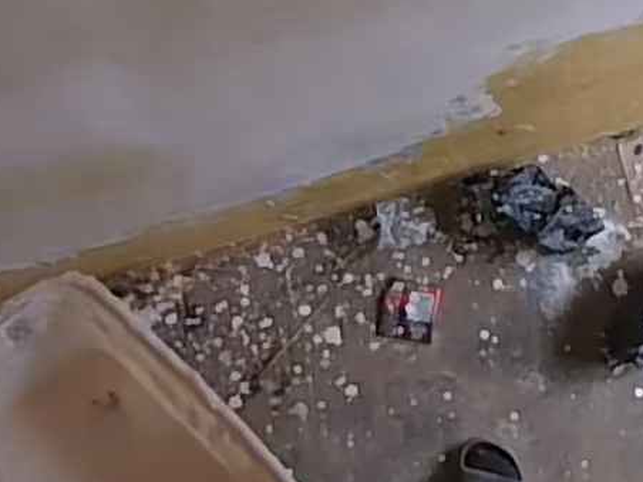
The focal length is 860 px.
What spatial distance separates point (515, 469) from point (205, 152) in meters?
0.67

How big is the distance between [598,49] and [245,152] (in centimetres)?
39.6

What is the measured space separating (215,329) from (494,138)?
0.52 meters

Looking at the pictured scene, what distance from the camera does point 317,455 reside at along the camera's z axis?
53.09 inches

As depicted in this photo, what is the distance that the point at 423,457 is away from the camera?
132.9cm

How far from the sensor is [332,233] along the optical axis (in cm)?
138.3

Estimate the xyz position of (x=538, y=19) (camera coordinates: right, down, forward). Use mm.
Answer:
(205, -210, 797)

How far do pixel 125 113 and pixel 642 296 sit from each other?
844mm

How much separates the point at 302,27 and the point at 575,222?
69.3 centimetres

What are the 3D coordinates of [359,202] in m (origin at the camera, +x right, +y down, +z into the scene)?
(0.065, -0.055, 1.307)

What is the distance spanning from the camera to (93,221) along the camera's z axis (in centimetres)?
114.2

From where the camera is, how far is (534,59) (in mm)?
892

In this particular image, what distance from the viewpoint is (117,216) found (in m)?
1.14

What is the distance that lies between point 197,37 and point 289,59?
11.1 cm

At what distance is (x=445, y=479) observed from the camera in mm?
1309

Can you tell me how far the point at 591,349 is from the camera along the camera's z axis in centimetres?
130.3

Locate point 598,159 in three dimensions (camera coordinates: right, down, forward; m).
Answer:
(0.445, -0.133, 1.336)

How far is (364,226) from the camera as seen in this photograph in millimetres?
1373
